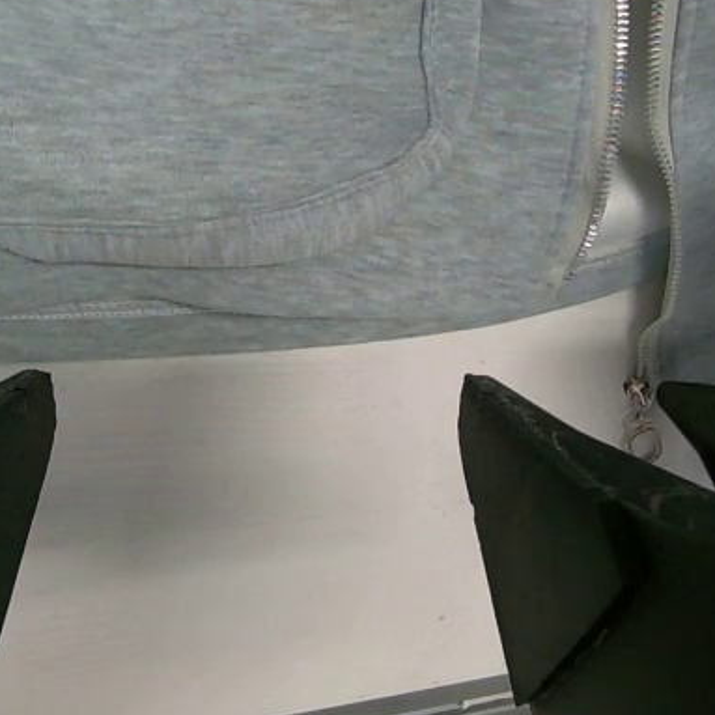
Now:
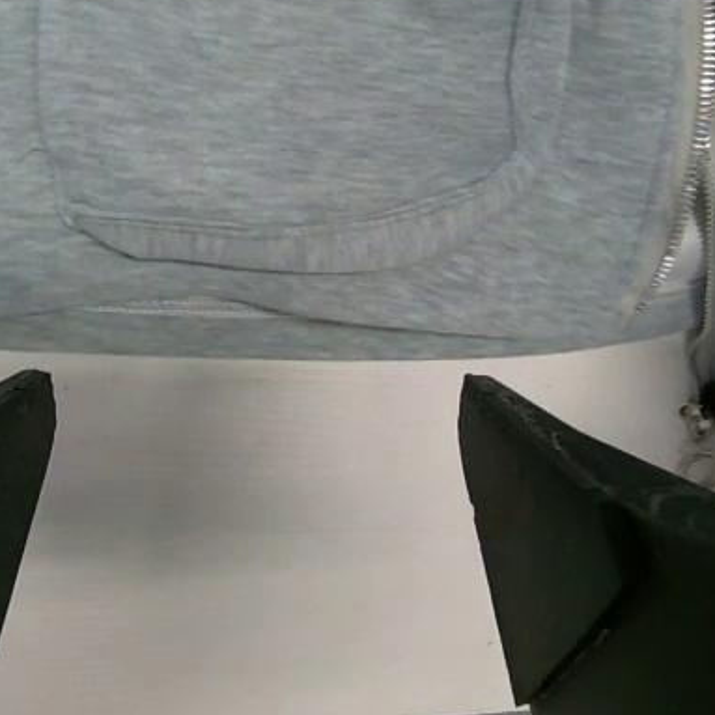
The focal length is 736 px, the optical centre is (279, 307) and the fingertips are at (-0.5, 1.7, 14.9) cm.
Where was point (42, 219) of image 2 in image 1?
out of view
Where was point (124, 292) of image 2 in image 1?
[37, 298]
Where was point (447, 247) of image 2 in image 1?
[367, 231]
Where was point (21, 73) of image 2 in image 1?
out of view
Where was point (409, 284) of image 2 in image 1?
[331, 272]
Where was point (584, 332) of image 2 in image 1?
[514, 306]
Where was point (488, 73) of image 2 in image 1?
[400, 47]
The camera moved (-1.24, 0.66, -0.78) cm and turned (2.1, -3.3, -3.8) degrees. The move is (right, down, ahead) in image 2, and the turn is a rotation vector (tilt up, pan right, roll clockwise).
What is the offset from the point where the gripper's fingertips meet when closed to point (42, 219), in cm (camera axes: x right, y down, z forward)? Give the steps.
In image 1: out of view, so can't triangulate
Depth ≈ 24.1 cm
Right of the camera = (x − centre x) × depth ÷ focal length = (42 − 279) × 24.1 ÷ 736 = -7.8 cm
Down from the camera = (y − centre y) × depth ÷ focal length = (219 − 307) × 24.1 ÷ 736 = -2.9 cm
From the fingertips = (right, down, depth) − fingertips = (-7.8, -2.9, 24.1) − (-0.5, 1.7, 14.9) = (-7.3, -4.6, 9.2) cm
Between the fingers? no
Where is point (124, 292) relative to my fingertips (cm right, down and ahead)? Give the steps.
In image 1: (37, 298)
Lens distortion: small
Without the rotation = (37, 298) rotated by (-2.1, 3.3, 3.8) degrees = (83, 311)
Parallax in x = 83 − 124 = -41 px
Pixels from centre = 83 − 279 = -196 px
Depth = (focal length × move right − pixels from centre × move ahead) ÷ parallax = (736 × (-1.24) − (-196) × (-0.78)) ÷ (-41) = (-912.64 − 152.88) ÷ (-41) = -1065.52 ÷ (-41) = 26.0 cm
Right of the camera = (x − centre x) × depth ÷ focal length = (124 − 279) × 26.0 ÷ 736 = -5.5 cm
Down from the camera = (y − centre y) × depth ÷ focal length = (292 − 307) × 26.0 ÷ 736 = -0.5 cm
From the fingertips = (right, down, depth) − fingertips = (-5.5, -0.5, 26.0) − (-0.5, 1.7, 14.9) = (-5.0, -2.2, 11.1) cm
Between the fingers? no
